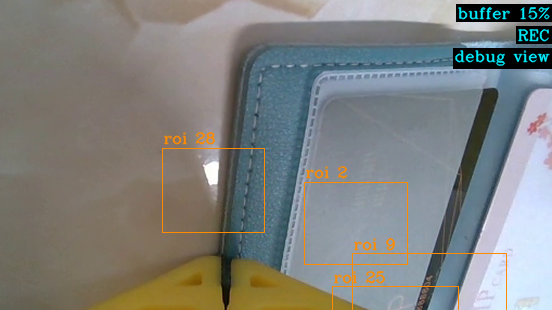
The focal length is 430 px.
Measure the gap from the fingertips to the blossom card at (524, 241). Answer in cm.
9.4 centimeters.
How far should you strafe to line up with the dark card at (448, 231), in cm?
Right by 6.1 centimeters.
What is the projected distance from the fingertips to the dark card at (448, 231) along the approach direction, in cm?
2.3 centimeters.
